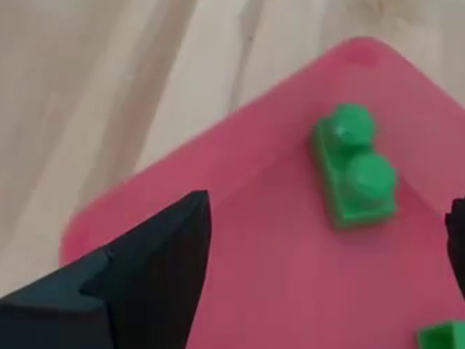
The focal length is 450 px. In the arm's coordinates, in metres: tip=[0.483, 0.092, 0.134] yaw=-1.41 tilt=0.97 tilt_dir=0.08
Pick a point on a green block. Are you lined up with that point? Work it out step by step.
Green block: at (357, 171)
Where the gripper would land if it went straight down: (274, 323)
Error right in the image ≈ 0.038 m
Error up in the image ≈ 0.065 m
Image right, in the arm's axes = (cos(yaw), sin(yaw)) = (cos(-1.41), sin(-1.41)) = (0.160, -0.987)
Image up, in the arm's axes = (-sin(yaw), cos(yaw)) = (0.987, 0.160)
Move = error right · image right + error up · image up = 0.038 · (0.160, -0.987) + 0.065 · (0.987, 0.160) = (0.070, -0.027) m
Goal = tip + move = (0.483, 0.092) + (0.070, -0.027) = (0.553, 0.065) m
Length of the move = √(0.070² + (-0.027)²) = 0.075 m
Lined up (within 0.02 m)? 0.075 ≥ 0.02, so no
